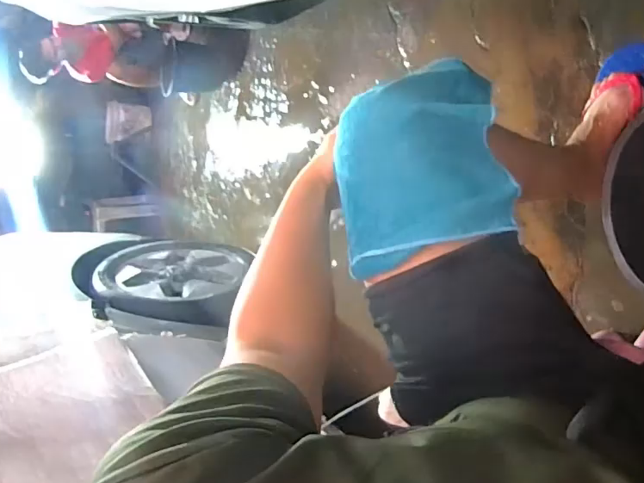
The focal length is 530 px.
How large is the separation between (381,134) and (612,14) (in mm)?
540

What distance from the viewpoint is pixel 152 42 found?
2.151m

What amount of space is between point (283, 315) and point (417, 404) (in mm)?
188

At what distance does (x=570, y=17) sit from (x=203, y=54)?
1655 mm

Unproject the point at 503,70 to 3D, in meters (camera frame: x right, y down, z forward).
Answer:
(0.345, -0.328, 0.941)

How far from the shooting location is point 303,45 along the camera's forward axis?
1603mm

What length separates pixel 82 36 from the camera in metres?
2.034

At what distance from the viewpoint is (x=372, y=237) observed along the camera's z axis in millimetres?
524

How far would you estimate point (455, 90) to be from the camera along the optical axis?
0.568m

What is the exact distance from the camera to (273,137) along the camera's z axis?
1.792m

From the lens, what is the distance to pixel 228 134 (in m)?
2.135

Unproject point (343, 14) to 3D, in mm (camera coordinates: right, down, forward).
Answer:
(40, -623, 1381)

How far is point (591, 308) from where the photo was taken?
0.843 metres

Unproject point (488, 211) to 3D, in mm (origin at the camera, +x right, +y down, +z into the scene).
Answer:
(164, -29, 507)

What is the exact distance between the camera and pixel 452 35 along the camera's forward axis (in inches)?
41.07
